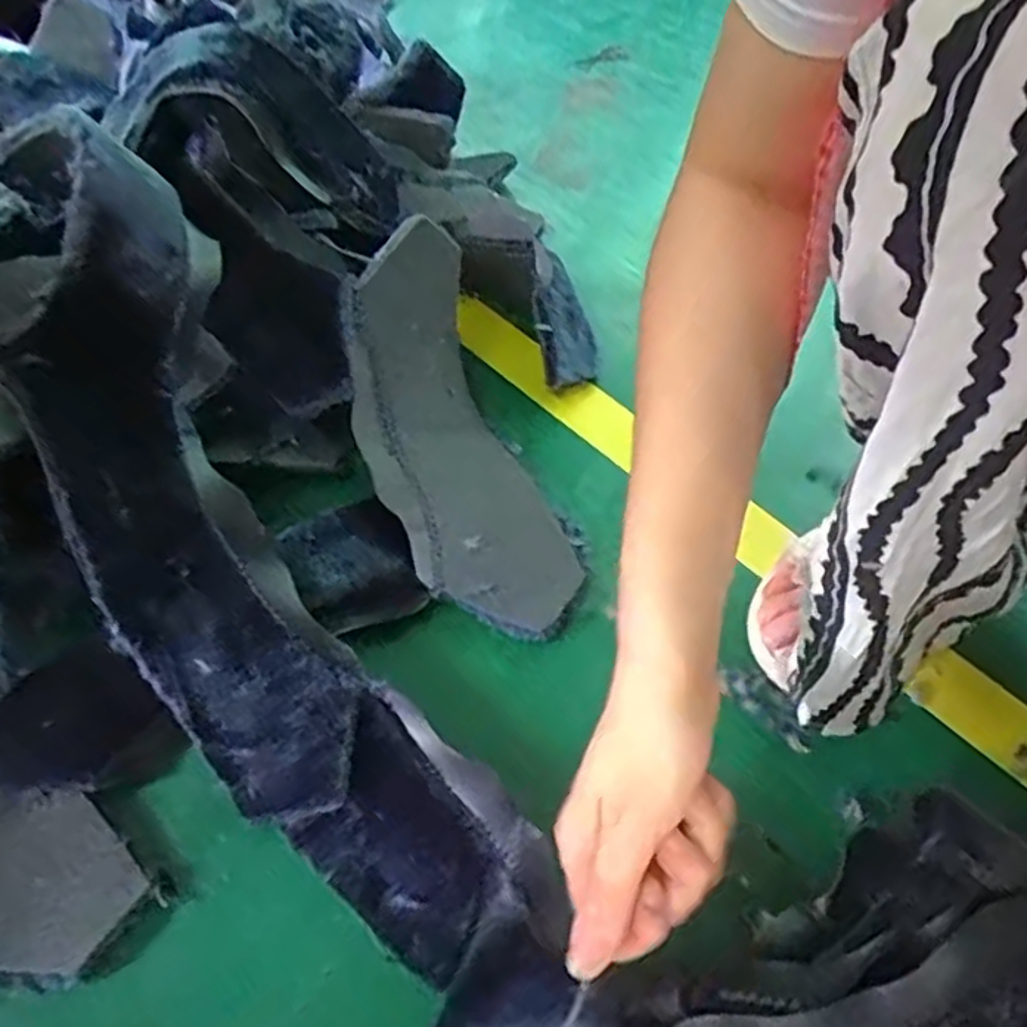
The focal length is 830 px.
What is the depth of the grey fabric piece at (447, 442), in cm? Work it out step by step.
Edge pixels: (385, 243), (538, 637)
Real span ~ 29.0 cm
Span in the image = sqrt((538 - 385)**2 + (637 - 243)**2) = 423 px
Depth = focal length * real span / span in the image = 830 * 29.0 / 423 = 56.9 cm
